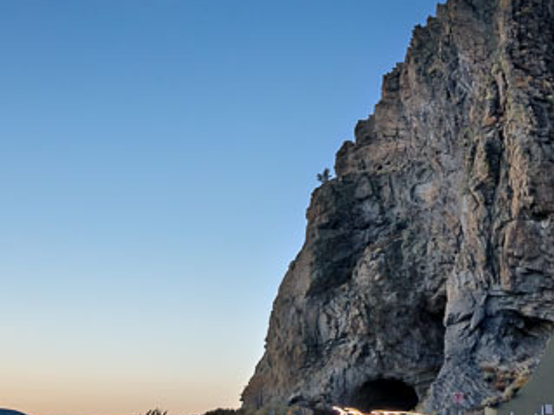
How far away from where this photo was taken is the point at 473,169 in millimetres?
68666

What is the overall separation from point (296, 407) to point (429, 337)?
15721 mm

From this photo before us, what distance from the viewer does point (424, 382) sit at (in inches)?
3067

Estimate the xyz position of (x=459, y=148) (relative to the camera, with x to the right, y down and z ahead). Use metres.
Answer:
(18.09, -5.83, 76.68)

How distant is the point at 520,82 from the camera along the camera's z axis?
66.5 meters

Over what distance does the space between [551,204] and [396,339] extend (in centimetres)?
2277

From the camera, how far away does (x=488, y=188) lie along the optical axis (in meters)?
66.8

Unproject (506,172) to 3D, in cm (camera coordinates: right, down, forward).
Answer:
(1958, -293, 6557)

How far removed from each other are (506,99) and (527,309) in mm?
18697

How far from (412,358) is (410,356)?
0.96 feet

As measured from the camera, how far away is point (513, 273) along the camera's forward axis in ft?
204

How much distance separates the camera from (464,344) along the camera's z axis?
6456cm

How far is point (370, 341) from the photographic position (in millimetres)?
77230

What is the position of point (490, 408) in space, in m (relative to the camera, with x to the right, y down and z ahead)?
(13.94, 13.14, 50.80)

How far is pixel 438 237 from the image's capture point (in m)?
76.4

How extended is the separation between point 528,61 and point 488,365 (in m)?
26.9

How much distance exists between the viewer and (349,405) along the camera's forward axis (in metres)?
79.0
